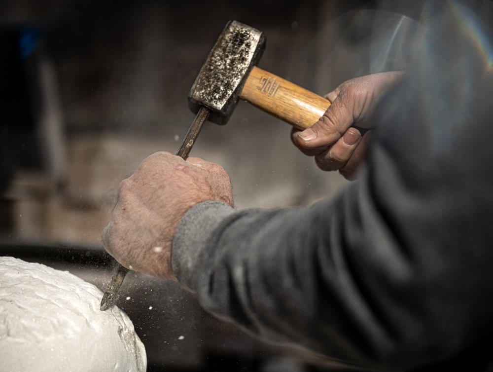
[INFO] the hammer head @ (227, 71) span: 124 mm
[INFO] the gray sweatshirt cuff @ (195, 238) max extent: 76 mm
[INFO] the wooden hammer handle distance to camera: 470 mm
[INFO] the gray sweatshirt cuff @ (195, 238)-the hammer head @ (227, 71) closer to camera: the gray sweatshirt cuff
